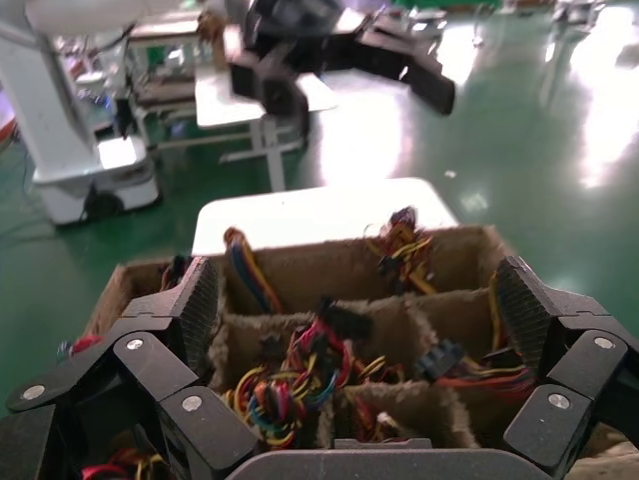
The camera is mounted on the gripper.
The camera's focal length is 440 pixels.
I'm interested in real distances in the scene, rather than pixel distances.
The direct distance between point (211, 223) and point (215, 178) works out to 200.7cm.
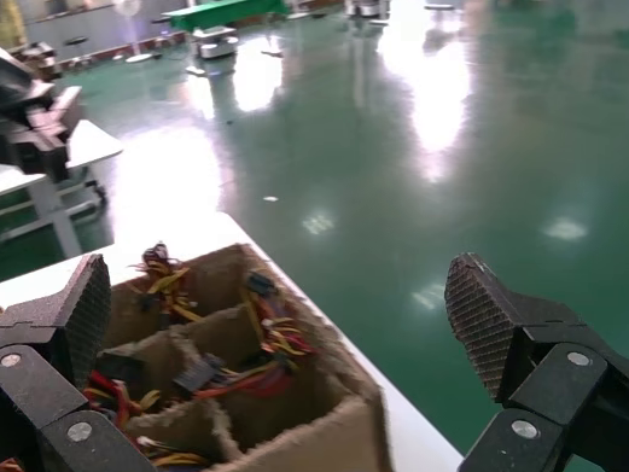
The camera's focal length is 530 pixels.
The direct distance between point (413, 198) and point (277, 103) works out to 206.3cm.
